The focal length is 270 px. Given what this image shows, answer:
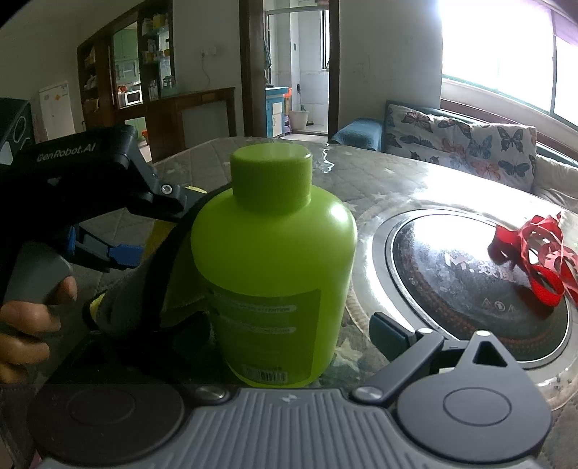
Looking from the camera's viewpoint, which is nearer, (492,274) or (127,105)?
(492,274)

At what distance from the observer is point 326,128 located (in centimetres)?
369.3

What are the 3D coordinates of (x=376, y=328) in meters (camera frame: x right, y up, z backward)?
(0.043, -0.038, -0.124)

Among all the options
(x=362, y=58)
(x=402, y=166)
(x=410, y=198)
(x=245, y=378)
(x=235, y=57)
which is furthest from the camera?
(x=235, y=57)

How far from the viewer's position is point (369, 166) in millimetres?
449

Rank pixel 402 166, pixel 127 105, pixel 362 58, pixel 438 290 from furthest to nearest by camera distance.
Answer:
pixel 127 105 → pixel 362 58 → pixel 402 166 → pixel 438 290

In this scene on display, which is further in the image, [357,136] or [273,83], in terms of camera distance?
[273,83]

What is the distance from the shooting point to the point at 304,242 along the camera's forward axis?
85 mm

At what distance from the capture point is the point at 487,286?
0.203m

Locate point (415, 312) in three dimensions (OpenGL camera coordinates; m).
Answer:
(0.097, -0.047, -0.187)

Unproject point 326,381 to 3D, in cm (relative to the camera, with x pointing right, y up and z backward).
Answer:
(2.2, -7.6, -14.5)

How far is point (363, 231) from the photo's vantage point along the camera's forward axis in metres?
0.276

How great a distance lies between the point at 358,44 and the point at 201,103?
4.196ft

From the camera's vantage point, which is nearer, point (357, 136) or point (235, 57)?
point (357, 136)

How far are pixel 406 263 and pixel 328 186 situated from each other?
0.580ft

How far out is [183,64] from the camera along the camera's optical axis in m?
2.065

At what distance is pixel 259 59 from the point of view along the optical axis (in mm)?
1973

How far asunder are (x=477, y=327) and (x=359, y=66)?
2040mm

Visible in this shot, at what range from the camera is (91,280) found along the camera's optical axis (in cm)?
21.6

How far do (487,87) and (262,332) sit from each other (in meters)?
2.921

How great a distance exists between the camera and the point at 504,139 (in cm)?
119.5

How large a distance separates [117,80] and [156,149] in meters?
1.936

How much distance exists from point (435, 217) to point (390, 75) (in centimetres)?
181.4
